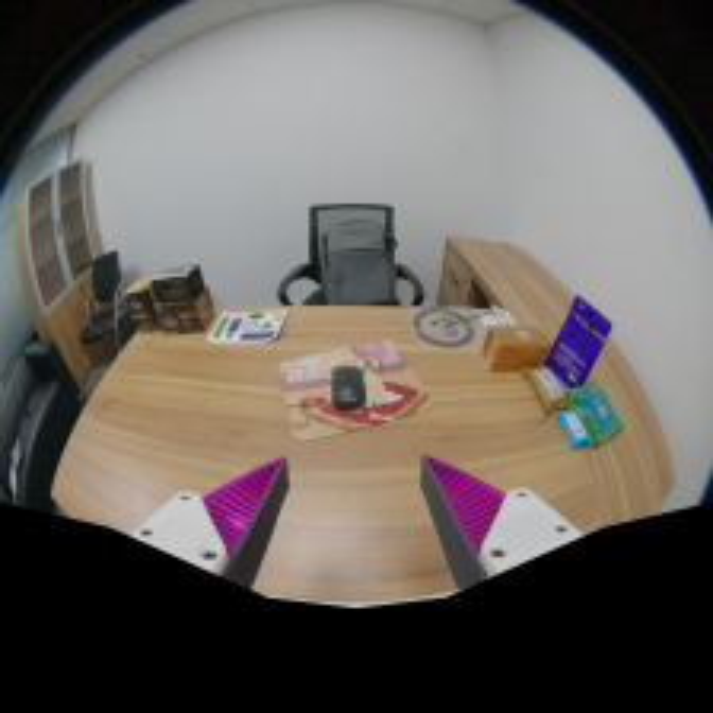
Range to the point at [453, 440]? Round it. Answer in a sentence.
Judging by eye, the point at [453, 440] is 17 inches from the camera.

What's the distance from my viewpoint to the point at [526, 409]? Round it. Answer in a sentence.
From where the picture was taken, the point at [526, 409] is about 19 inches away.

Estimate the real-world distance between the point at [272, 291] and the point at [526, 409]. Round it. Answer in a sentence.
distance from the point at [272, 291] to the point at [526, 409] is roughly 72 inches

Estimate the distance from the camera to the point at [233, 367]. Round it. Answer in a sentence.
The z-distance from the camera to the point at [233, 367] is 22 inches.

Please tell me the depth of the point at [179, 310] as seen from the camera. Round it. Answer in a sentence.
The camera is separated from the point at [179, 310] by 24 inches.

Distance of the point at [233, 367] relative to the point at [179, 310]? Round it. Answer in a sentence.
Taking depth into account, the point at [179, 310] and the point at [233, 367] are 10 inches apart.

Please report the distance between the lens and the point at [272, 291]. Round it. Answer in a sentence.
Measured from the camera, the point at [272, 291] is 76 inches away.

